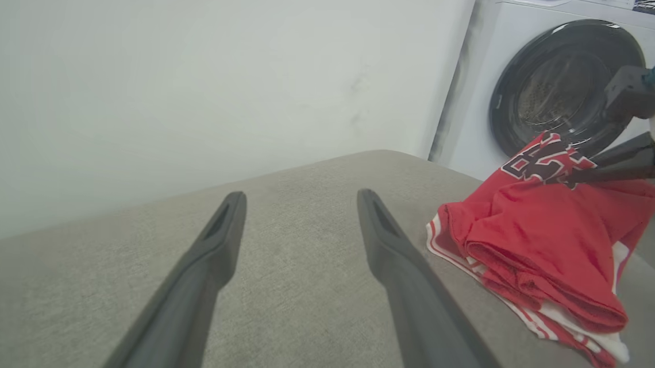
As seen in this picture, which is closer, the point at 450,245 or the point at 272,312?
the point at 272,312

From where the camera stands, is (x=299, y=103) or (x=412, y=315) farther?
(x=299, y=103)

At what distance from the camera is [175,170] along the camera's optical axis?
519 millimetres

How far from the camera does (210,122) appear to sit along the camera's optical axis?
0.53 meters

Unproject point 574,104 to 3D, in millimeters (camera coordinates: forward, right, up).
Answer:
(935, 816, 263)

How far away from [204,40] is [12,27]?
0.25 meters

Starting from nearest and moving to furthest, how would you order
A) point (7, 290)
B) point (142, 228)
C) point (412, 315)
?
point (412, 315) → point (7, 290) → point (142, 228)

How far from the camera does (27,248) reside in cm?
24.6

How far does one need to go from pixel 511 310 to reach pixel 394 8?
76.0cm

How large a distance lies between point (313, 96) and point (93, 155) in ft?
1.51

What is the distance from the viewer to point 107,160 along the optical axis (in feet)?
1.43

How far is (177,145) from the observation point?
0.50 meters

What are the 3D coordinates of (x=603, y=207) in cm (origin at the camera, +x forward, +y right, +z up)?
(29.0, 28.3, -2.4)

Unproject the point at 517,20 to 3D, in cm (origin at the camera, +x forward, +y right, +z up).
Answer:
(86.5, 58.8, 50.5)

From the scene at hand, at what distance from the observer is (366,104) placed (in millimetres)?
821

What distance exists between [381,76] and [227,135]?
48.7 cm

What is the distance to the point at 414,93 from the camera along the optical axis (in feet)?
3.16

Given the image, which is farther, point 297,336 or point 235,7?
point 235,7

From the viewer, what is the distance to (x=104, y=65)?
1.273 feet

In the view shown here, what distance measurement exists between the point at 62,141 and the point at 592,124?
139.2 cm

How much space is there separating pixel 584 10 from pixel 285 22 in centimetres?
89.1

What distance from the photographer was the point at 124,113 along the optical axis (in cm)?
42.8

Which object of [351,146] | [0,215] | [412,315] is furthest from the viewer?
[351,146]
